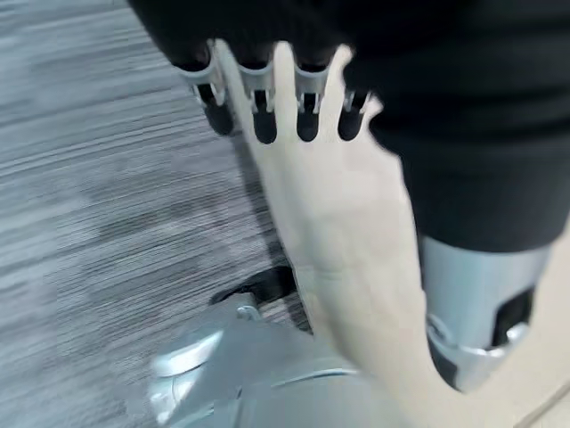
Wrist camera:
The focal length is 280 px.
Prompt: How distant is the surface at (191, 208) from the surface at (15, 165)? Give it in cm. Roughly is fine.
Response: 35 cm.

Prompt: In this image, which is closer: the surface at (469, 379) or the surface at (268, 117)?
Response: The surface at (469, 379).

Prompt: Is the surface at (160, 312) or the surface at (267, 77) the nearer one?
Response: The surface at (267, 77).

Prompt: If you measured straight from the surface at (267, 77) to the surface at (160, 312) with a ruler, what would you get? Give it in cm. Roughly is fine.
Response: 56 cm.

